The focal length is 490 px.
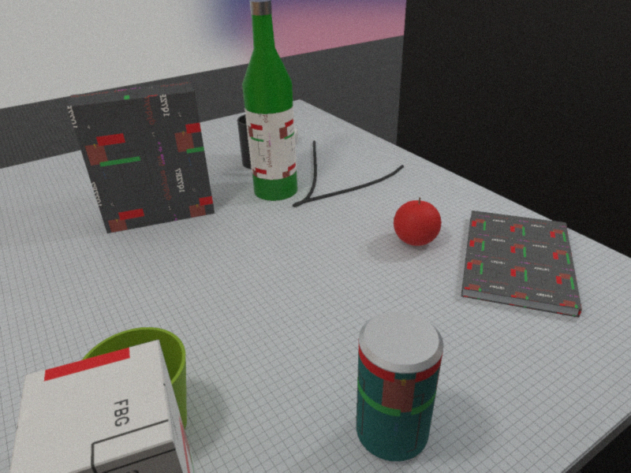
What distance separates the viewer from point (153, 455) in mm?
238

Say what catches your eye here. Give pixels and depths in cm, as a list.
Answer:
- bottle (269, 112): 73.3 cm
- book (520, 263): 63.4 cm
- can (397, 384): 36.5 cm
- box (143, 154): 70.0 cm

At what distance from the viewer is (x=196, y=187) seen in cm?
75.3

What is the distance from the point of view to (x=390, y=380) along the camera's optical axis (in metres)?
0.364

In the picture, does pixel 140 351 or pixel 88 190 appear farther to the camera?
pixel 88 190

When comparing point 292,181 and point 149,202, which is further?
point 292,181

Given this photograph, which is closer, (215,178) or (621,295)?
(621,295)

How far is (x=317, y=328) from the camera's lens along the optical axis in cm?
56.4

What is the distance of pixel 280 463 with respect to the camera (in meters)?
0.426

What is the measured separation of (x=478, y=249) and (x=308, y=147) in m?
0.461

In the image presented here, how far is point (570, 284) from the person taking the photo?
59.5 centimetres

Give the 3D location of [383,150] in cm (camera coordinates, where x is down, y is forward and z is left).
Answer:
(-17.4, 97.9, -13.7)

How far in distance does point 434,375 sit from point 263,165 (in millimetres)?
498

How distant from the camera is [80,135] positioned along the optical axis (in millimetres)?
660

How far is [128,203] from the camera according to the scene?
0.731 metres

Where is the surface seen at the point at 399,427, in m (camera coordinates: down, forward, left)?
(0.154, 0.393, -0.068)

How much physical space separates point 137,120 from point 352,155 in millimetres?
429

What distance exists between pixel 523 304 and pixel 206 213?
484 millimetres
